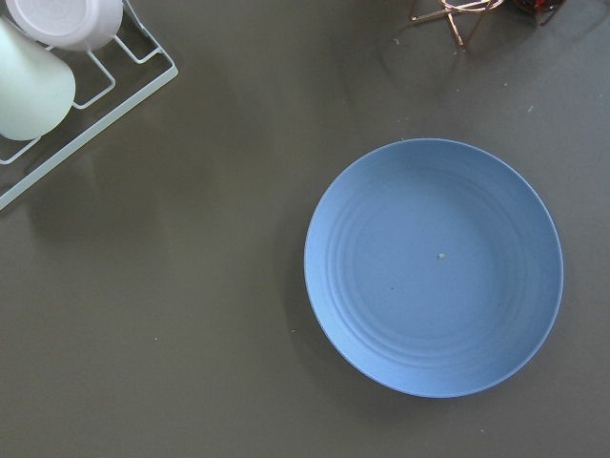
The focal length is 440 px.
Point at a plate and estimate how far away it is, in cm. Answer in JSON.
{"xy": [433, 266], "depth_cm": 40.9}
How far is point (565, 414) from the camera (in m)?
0.385
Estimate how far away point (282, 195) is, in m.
0.427
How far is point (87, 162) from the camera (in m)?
0.434
